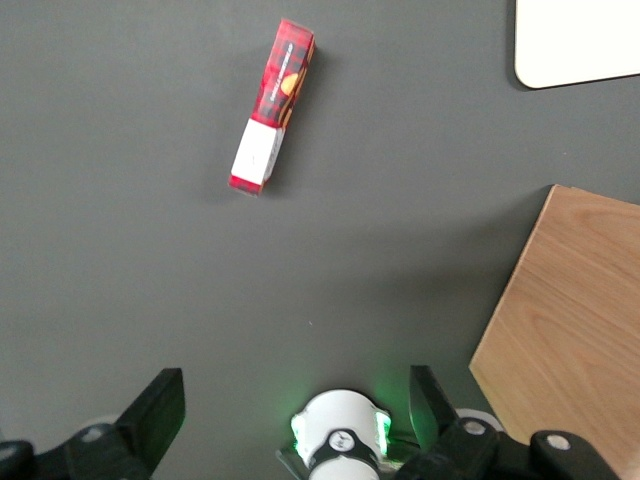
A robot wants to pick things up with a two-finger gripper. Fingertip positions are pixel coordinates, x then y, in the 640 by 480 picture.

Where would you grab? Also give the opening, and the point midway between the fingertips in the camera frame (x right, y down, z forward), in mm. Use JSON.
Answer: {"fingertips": [[249, 104], [291, 121]], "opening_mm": 57, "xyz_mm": [-68, -171, 502]}

